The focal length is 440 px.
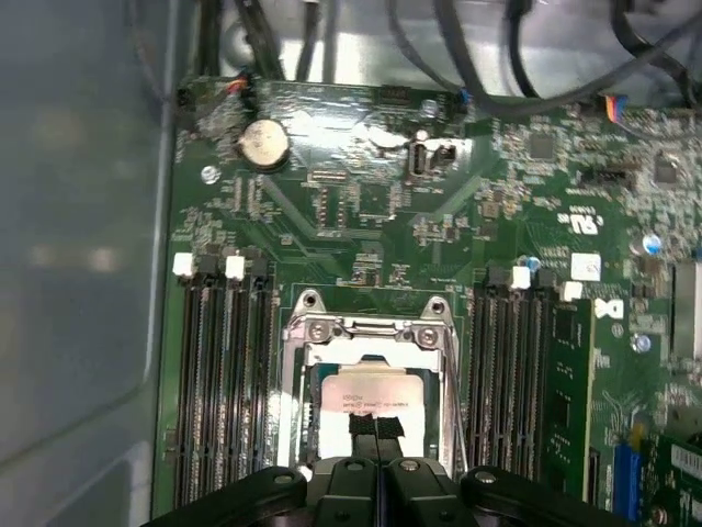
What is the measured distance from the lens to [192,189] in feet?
0.622

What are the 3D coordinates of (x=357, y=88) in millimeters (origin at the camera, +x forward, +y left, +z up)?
(193, -3, 81)

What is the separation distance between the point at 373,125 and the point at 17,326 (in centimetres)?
14.9

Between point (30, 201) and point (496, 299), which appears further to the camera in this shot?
point (496, 299)

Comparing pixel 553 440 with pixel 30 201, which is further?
pixel 553 440

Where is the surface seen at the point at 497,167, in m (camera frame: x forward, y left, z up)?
(0.195, -0.066, 0.046)

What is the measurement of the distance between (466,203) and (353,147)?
5.6cm

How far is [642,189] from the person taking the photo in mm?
196

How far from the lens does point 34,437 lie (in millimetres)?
114

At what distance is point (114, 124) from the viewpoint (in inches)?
5.69

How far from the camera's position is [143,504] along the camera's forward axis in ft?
0.605

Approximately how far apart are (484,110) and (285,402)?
0.489 ft

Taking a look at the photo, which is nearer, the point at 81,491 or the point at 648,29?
the point at 81,491

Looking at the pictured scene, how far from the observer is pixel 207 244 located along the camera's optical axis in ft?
0.620

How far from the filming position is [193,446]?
0.186 meters

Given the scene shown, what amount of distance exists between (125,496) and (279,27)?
21.9 cm

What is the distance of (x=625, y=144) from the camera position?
0.197m

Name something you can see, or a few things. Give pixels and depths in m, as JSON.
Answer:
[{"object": "motherboard", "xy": [362, 198], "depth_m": 0.192}, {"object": "cpu", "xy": [372, 396], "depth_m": 0.182}]
